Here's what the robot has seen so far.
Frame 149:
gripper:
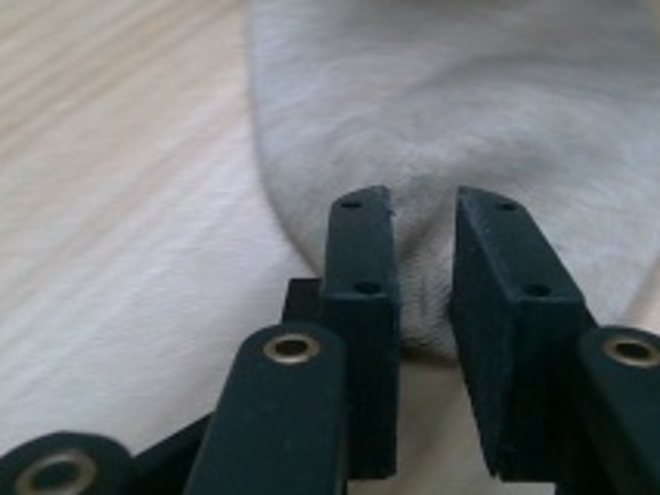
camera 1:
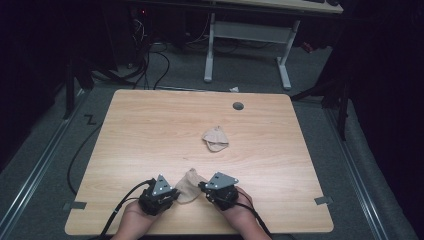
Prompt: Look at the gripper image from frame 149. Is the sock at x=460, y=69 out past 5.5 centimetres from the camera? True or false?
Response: true

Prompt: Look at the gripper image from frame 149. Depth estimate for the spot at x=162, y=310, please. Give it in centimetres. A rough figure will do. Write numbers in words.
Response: twelve centimetres

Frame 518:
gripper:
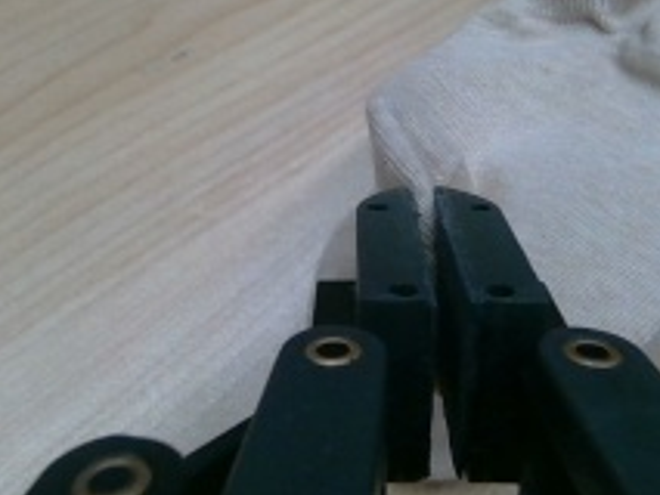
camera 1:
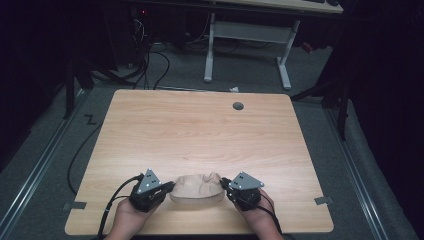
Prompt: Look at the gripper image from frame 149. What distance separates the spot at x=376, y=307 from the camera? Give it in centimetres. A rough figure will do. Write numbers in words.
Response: seven centimetres

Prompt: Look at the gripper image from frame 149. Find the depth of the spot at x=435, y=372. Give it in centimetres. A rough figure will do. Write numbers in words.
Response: ten centimetres

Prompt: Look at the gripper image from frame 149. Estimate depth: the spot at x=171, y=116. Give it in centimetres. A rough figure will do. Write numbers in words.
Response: thirteen centimetres

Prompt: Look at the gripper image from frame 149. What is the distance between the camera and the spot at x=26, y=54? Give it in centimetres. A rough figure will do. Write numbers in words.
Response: fourteen centimetres

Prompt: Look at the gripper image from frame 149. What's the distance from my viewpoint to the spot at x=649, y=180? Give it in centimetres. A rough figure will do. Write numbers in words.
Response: eleven centimetres

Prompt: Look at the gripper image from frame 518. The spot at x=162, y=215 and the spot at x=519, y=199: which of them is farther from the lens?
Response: the spot at x=162, y=215

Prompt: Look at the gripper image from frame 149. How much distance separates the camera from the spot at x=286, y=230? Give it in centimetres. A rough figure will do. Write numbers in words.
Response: eleven centimetres

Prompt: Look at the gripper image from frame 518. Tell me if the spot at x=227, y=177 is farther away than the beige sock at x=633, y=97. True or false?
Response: true

